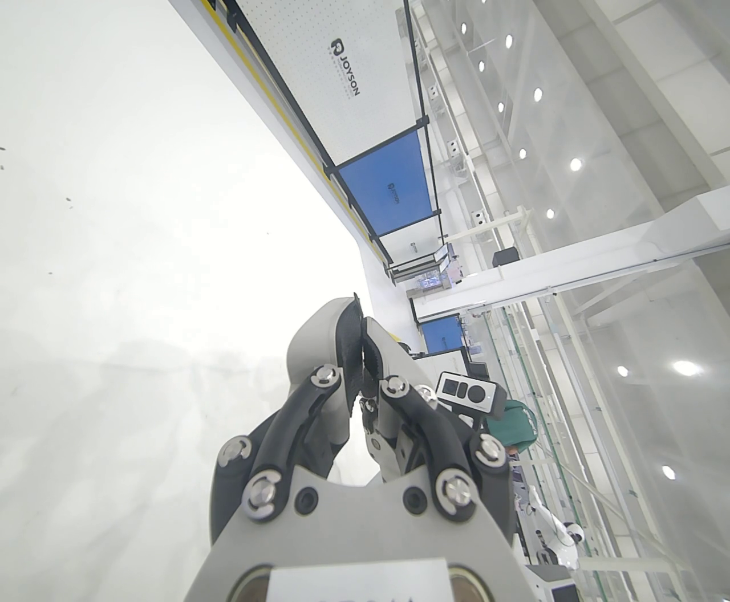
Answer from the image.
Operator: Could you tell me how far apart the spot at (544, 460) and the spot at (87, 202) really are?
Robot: 224.4 in
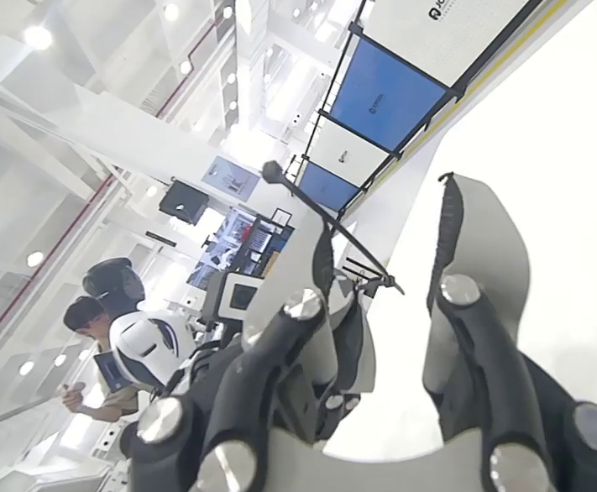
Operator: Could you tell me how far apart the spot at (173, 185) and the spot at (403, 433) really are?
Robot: 184.1 in
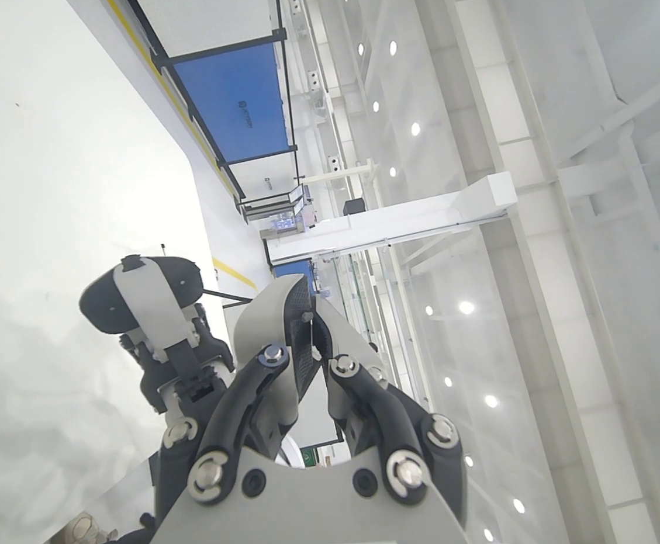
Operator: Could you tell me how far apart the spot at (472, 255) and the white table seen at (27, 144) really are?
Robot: 155.7 in
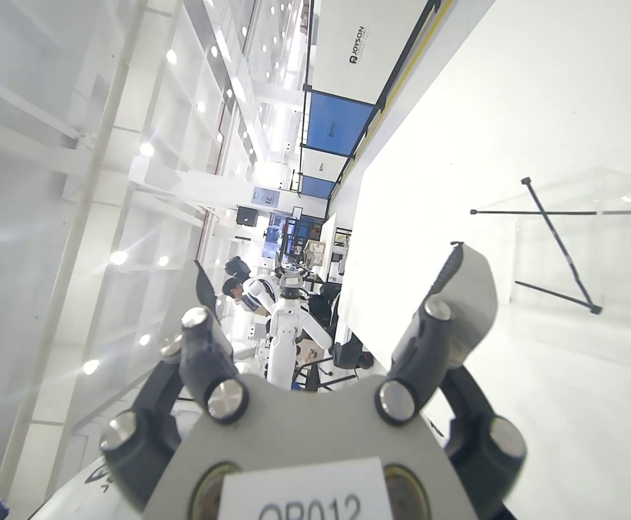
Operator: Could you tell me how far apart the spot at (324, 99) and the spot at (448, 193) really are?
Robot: 134.0 in
